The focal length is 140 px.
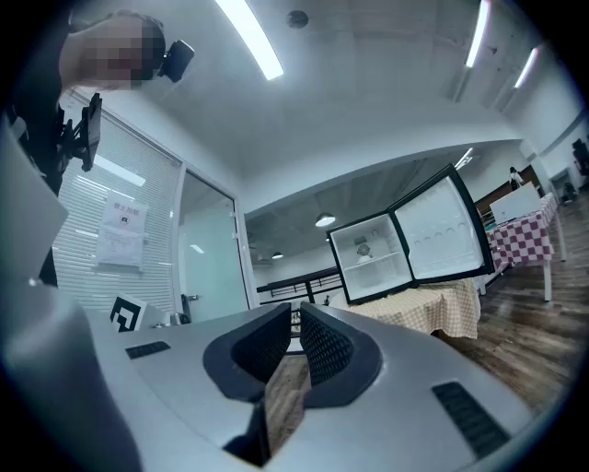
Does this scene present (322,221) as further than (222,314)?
Yes

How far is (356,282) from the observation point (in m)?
0.935

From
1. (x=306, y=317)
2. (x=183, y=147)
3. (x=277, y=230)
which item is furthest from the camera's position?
(x=277, y=230)

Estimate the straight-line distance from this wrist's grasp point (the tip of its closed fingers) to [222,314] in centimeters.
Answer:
161.2

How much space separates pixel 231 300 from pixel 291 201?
1.626 meters

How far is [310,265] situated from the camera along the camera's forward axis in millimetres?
4208

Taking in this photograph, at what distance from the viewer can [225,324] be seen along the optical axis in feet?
0.209

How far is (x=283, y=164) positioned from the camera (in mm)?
2172

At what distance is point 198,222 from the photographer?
1.380 metres

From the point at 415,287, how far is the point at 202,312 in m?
1.684

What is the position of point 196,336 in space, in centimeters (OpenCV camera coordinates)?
(-4.6, 4.7, 4.9)

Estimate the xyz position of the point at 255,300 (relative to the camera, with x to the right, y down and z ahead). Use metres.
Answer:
(-0.507, 0.844, 1.698)

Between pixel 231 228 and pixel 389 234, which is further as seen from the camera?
pixel 231 228

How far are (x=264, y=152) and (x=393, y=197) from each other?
4027mm

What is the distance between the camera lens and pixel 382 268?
88.8 cm

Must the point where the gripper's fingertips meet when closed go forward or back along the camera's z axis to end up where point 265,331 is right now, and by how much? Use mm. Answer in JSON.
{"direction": "back", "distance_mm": 35}

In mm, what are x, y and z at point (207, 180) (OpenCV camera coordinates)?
(-1094, -710, 1531)

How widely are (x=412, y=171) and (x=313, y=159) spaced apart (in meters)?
3.462

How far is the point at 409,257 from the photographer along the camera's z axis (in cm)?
59.5

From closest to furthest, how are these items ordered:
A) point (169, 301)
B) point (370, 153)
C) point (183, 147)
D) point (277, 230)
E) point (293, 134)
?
point (169, 301) → point (183, 147) → point (370, 153) → point (293, 134) → point (277, 230)

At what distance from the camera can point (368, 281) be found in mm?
905

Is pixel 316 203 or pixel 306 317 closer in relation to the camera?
pixel 306 317

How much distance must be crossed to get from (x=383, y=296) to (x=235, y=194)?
222.8cm

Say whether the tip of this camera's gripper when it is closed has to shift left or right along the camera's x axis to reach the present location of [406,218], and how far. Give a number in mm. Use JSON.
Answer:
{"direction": "right", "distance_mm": 601}

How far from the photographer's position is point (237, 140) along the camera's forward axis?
7.163 ft

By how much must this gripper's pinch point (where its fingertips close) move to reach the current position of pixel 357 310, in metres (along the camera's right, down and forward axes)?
(0.346, 0.341, 0.553)

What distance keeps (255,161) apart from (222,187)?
3.213ft
